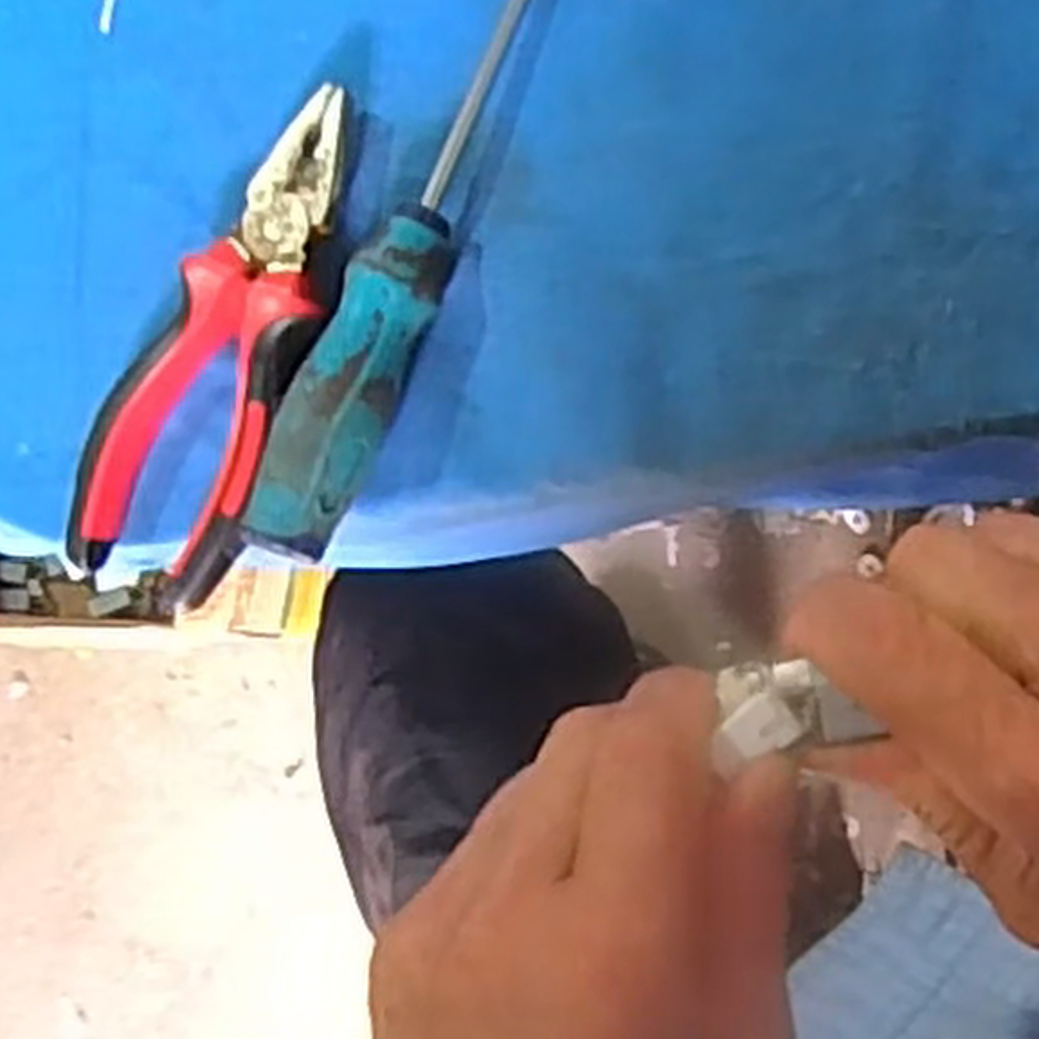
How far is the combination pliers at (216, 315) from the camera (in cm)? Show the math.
Opposite edges: (347, 100), (166, 607)
Physical span parallel to the image plane ≈ 16.3 cm
Span in pixels = sqrt((347 - 166)^2 + (607 - 100)^2) = 538 px
Focal length ≈ 1410 px
Distance from the camera = focal length * physical span / span in pixels = 1410 * 16.3 / 538 = 42.7 cm
